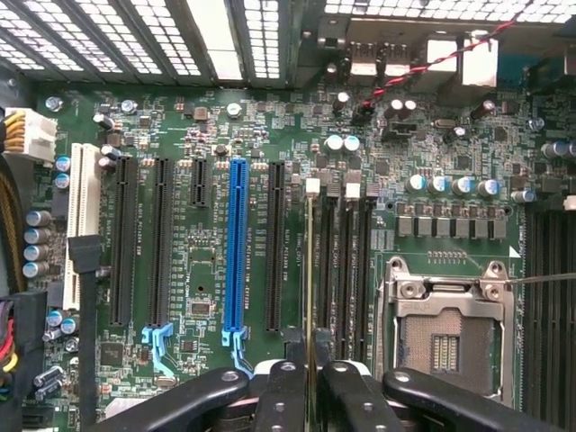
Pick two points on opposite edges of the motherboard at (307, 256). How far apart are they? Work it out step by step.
Physical span ≈ 26.8 cm
Opposite edges: (37, 257), (523, 256)
Apparent span = √((523 − 37)² + (257 − 256)²) = 486 px
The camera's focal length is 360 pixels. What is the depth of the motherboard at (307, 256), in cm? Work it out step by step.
Depth = focal length × physical span / apparent span = 360 × 26.8 / 486 = 19.9 cm
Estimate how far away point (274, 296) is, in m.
0.187
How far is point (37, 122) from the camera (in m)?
0.179
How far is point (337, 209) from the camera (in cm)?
19.5
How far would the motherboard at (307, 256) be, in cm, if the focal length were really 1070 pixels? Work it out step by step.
Depth = focal length × physical span / apparent span = 1070 × 26.8 / 486 = 59.0 cm
